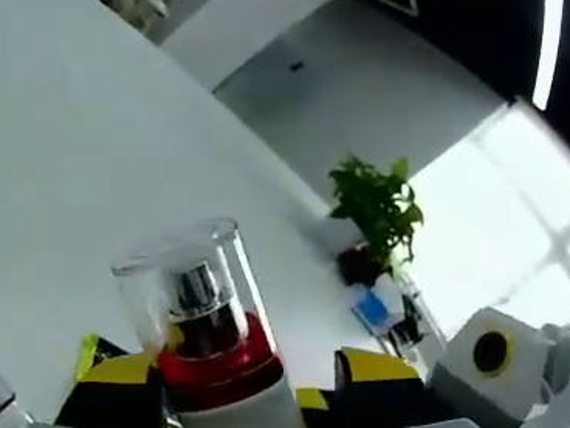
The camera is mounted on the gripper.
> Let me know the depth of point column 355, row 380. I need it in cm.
8.5 centimetres
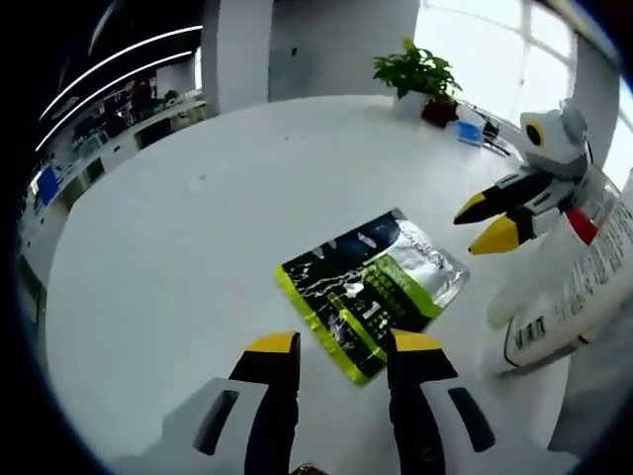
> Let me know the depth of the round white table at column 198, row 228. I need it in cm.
20.5 centimetres
